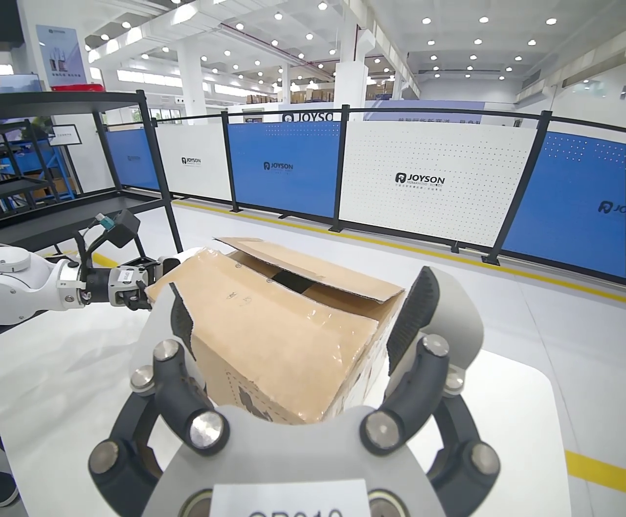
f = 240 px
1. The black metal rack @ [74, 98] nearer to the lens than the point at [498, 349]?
Yes
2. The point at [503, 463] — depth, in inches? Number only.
11.0
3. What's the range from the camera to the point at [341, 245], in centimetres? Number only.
230.1
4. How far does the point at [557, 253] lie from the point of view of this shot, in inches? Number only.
71.1
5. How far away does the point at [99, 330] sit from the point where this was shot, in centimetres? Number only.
49.2
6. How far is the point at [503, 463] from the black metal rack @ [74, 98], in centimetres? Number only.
112.9
